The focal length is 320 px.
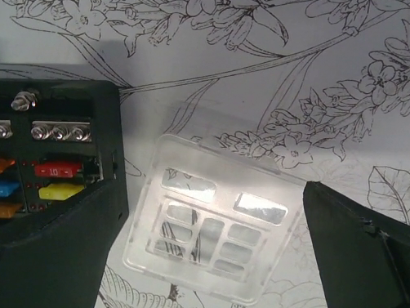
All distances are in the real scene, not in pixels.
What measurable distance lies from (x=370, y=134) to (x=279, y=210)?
66 millimetres

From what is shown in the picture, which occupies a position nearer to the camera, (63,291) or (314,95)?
(63,291)

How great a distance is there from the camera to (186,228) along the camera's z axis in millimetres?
201

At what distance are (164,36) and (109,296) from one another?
17.6cm

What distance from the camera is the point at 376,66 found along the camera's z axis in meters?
0.159

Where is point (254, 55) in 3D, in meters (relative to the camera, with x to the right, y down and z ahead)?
(0.025, -0.050, 0.163)

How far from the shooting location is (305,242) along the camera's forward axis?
0.647ft

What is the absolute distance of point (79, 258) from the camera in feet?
0.352

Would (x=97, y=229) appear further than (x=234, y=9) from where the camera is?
No

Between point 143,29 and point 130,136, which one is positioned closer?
point 143,29

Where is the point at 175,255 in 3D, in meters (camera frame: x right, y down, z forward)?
(-0.019, 0.065, 0.208)

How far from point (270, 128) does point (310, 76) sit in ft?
0.113

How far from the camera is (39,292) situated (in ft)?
0.277

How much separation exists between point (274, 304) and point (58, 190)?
15.6cm

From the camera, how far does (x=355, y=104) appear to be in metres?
0.166

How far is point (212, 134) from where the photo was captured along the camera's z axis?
0.587 ft

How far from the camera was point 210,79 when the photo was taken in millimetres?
169

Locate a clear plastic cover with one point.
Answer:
(210, 229)
